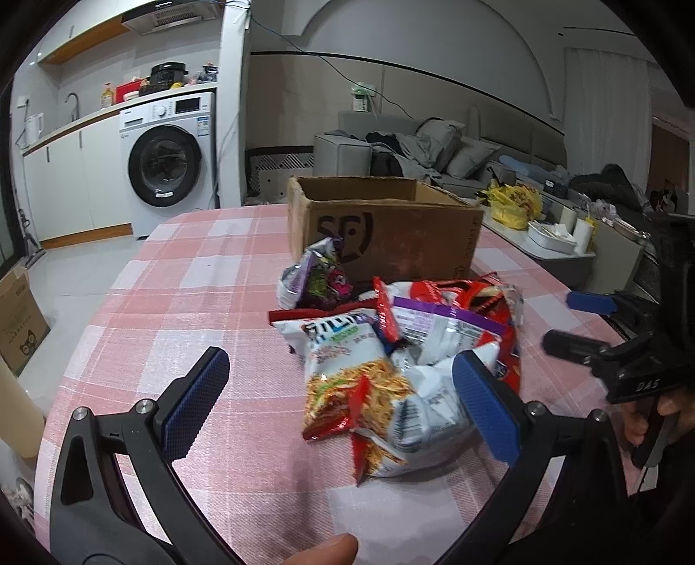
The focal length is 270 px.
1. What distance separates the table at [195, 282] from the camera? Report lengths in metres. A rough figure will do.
roughly 0.30 m
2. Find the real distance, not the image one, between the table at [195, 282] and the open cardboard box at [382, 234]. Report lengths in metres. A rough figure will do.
roughly 0.23 m
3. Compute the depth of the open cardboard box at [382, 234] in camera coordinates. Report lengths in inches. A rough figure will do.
roughly 10 in
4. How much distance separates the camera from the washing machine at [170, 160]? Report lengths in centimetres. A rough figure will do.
roughly 139 cm
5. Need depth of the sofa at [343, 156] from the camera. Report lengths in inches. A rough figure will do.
roughly 53 in
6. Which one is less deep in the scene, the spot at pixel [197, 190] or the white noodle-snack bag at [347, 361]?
the white noodle-snack bag at [347, 361]
